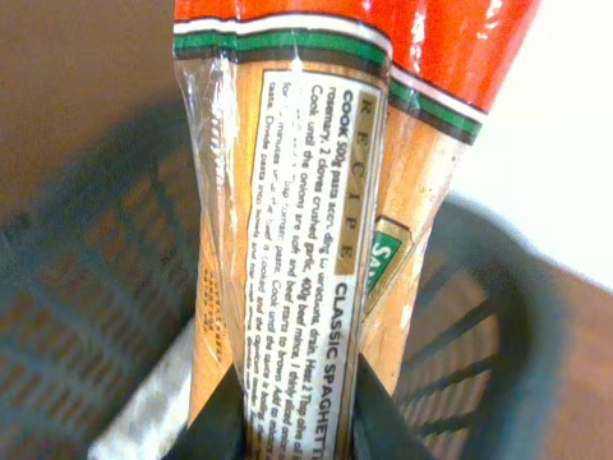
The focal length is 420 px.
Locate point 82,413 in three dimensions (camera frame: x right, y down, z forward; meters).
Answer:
(-0.204, 0.166, 0.371)

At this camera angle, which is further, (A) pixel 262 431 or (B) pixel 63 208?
(B) pixel 63 208

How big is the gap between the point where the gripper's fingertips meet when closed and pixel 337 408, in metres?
0.028

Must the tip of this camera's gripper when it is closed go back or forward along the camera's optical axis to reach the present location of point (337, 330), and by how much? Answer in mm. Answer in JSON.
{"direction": "back", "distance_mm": 30}

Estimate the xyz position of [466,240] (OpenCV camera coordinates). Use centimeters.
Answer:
(9.9, 0.7, 25.5)

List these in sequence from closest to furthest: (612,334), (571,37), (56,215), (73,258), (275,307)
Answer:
(275,307) < (56,215) < (73,258) < (571,37) < (612,334)

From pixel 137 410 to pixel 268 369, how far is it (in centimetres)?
37.0

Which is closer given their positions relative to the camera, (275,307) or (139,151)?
(275,307)

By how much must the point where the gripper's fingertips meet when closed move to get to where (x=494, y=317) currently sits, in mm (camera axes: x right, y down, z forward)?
(115, 19, 155)

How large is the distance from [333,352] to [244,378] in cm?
1.7

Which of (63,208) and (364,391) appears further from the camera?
(63,208)

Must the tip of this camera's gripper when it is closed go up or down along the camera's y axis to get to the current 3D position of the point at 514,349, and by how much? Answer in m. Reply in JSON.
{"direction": "down", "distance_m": 0.031}

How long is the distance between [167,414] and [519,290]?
0.310 m

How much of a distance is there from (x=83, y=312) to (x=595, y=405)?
0.532 metres

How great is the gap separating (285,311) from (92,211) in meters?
0.247

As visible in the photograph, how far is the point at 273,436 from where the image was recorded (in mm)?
67

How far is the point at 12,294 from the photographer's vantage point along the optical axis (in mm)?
246

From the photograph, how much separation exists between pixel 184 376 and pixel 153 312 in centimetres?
6.7

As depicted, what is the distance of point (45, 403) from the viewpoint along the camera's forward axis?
32.0 centimetres

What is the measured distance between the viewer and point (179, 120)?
29.3 centimetres

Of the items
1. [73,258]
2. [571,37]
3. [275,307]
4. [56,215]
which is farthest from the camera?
[571,37]

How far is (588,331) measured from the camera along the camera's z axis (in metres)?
0.504

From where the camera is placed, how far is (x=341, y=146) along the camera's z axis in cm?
6.1

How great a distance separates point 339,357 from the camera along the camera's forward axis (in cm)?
6.6

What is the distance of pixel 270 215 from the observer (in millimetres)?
63

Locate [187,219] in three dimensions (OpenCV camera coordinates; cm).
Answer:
(-10.6, -1.0, 36.7)

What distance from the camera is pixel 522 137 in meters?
0.483
